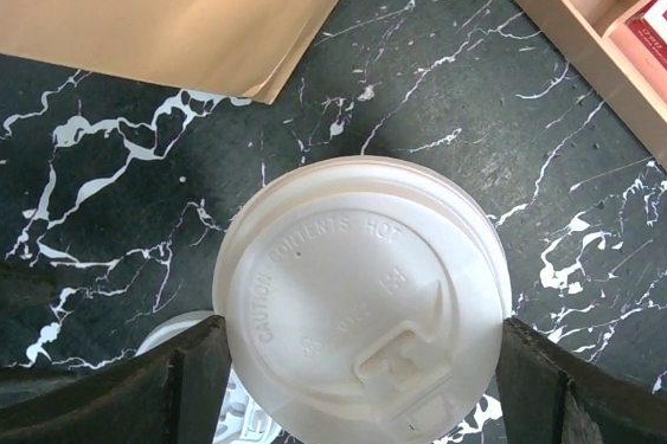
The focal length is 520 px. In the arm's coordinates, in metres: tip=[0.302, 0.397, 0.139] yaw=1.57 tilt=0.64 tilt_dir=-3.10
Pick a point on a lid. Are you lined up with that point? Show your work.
Lid: at (364, 300)
Spot straight below the gripper: (361, 327)
Error right in the image ≈ 0.001 m
Error up in the image ≈ 0.010 m
Image right, in the arm's axes = (cos(yaw), sin(yaw)) = (cos(1.57), sin(1.57)) = (0.001, 1.000)
Image up, in the arm's axes = (-sin(yaw), cos(yaw)) = (-1.000, 0.001)
Move = error right × image right + error up × image up = 0.001 × (0.001, 1.000) + 0.010 × (-1.000, 0.001) = (-0.010, 0.001) m
New position = tip + move = (0.302, 0.397) + (-0.010, 0.001) = (0.292, 0.398) m
Length of the move = √((-0.010)² + 0.001²) = 0.010 m
Lined up (within 0.02 m)? 0.010 < 0.02, so yes
